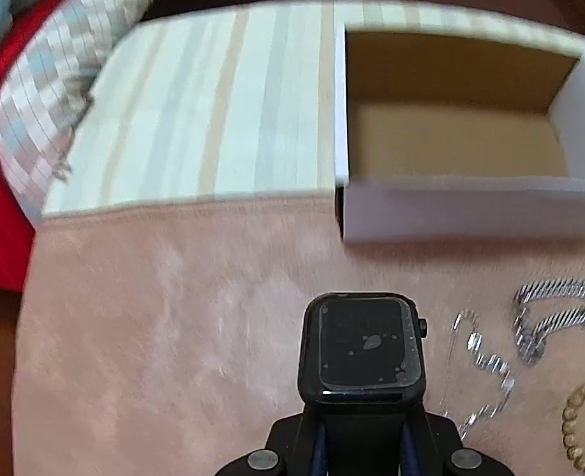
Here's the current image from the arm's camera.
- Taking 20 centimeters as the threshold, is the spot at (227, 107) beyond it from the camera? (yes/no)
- yes
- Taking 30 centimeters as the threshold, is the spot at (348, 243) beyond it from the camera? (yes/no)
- no
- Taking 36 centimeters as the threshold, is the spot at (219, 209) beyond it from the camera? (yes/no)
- no
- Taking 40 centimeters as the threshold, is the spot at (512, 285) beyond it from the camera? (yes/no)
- no
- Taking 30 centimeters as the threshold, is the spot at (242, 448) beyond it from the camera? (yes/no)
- no
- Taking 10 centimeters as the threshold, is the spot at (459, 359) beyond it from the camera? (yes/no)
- yes
